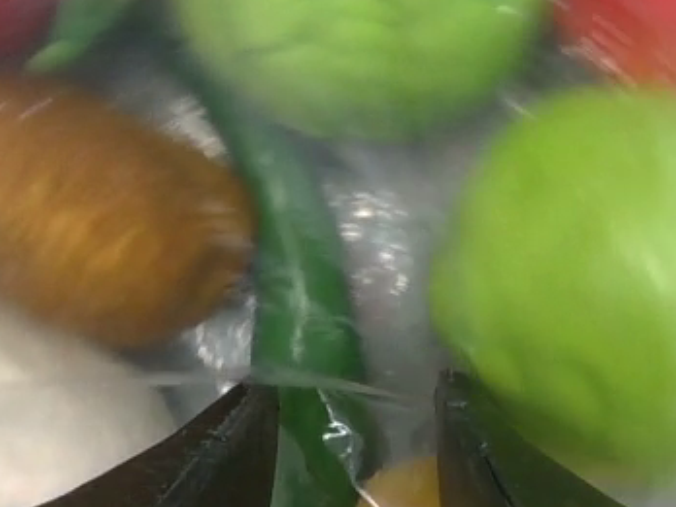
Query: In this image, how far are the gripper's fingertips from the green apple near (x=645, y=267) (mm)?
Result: About 59 mm.
